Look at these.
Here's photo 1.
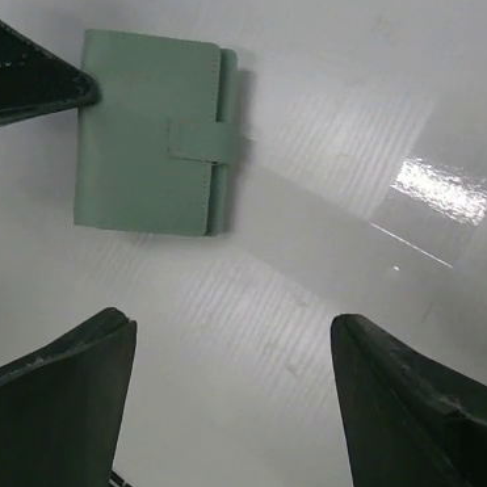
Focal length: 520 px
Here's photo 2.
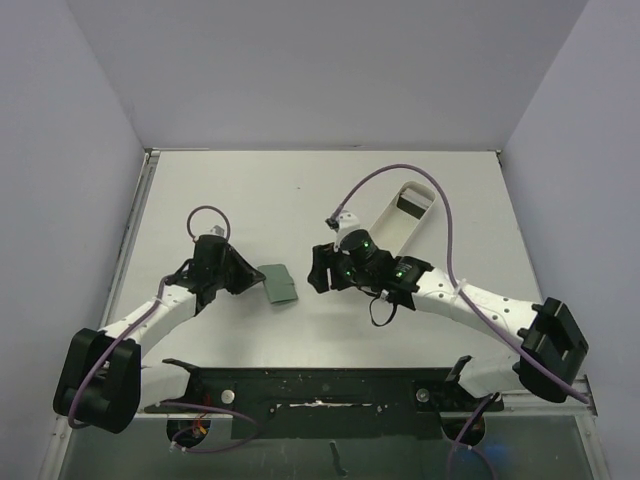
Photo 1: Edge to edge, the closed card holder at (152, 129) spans 8.5cm.
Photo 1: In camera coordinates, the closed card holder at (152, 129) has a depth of 27.4cm.
